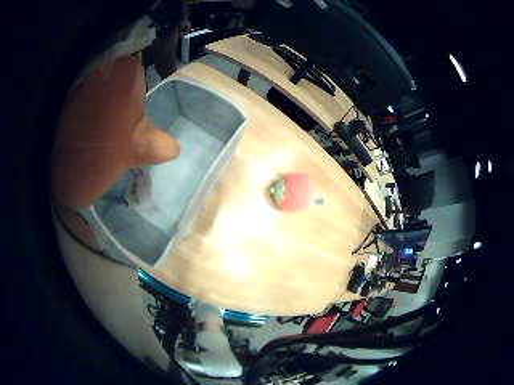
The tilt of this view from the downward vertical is 18°.
